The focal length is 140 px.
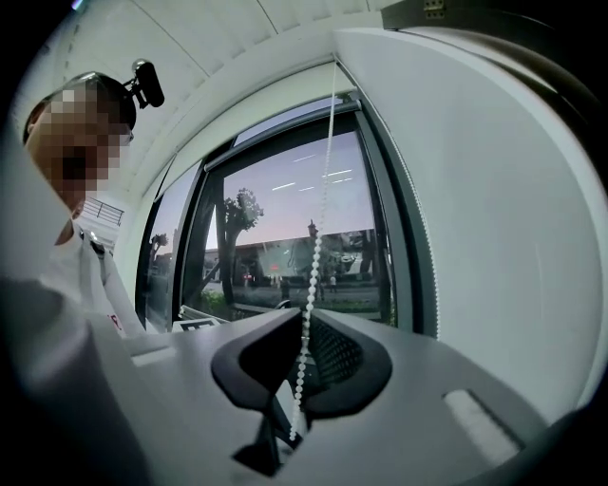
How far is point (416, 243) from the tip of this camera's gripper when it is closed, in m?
0.249

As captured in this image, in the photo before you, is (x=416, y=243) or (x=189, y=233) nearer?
(x=416, y=243)

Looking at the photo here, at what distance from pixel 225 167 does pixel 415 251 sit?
84.1 centimetres

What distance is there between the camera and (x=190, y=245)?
0.558 meters

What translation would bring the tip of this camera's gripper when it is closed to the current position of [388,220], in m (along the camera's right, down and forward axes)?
(0.182, -0.095, 0.176)

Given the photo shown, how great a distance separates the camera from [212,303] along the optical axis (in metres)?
0.463

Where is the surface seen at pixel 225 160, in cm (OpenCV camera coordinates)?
(-39.9, -39.2, 60.0)

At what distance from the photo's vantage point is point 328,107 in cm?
41.9

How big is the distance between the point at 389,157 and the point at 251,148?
0.554 metres

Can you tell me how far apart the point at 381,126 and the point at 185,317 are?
3.204 ft

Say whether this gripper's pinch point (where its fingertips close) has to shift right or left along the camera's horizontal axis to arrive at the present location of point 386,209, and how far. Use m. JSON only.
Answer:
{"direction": "right", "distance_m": 0.182}

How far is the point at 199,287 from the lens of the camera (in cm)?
50.5

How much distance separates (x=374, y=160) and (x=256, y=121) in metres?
0.540

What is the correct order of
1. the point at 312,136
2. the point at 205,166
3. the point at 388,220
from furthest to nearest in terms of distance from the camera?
the point at 205,166, the point at 312,136, the point at 388,220

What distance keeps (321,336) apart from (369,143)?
0.459m

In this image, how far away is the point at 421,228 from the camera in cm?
23.1

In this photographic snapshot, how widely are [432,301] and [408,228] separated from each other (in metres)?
0.148

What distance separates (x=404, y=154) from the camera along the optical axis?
0.266m

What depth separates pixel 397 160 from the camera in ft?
0.916

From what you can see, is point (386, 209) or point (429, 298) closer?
point (429, 298)

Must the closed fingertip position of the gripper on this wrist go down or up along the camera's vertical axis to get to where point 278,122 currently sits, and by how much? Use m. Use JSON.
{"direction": "up", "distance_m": 0.550}

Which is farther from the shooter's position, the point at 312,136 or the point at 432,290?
the point at 312,136

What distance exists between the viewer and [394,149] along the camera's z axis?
0.943 feet

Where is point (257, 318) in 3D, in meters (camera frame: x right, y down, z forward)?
(-0.031, 0.049, 0.082)

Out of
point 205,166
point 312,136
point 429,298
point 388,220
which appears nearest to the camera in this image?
point 429,298

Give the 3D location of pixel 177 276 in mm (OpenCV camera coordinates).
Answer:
(-584, 164, 508)

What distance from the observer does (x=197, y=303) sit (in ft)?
1.587
